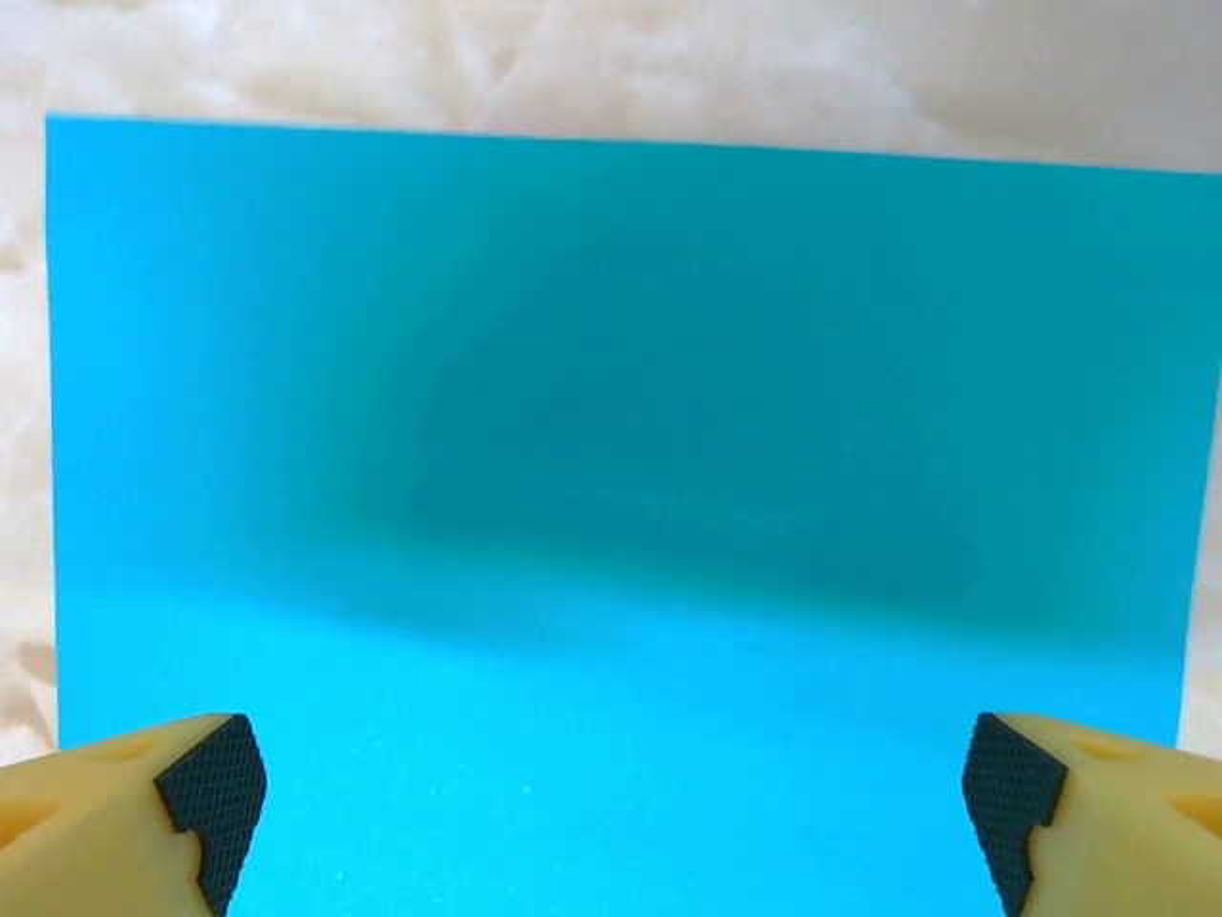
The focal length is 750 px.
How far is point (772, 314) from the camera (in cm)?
12.3
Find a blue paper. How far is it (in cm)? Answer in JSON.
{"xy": [613, 505], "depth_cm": 12.7}
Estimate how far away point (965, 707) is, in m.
0.129
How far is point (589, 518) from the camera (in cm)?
12.7
